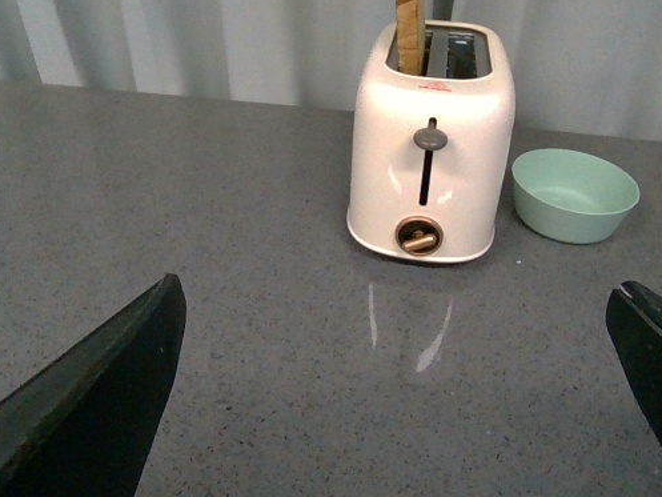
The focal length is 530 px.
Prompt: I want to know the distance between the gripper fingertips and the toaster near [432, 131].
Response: approximately 28.3 centimeters

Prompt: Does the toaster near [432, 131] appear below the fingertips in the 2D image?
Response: no

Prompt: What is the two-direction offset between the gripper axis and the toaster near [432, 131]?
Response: right 5.3 centimeters, then down 8.5 centimeters

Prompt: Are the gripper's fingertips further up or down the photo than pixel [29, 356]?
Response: up

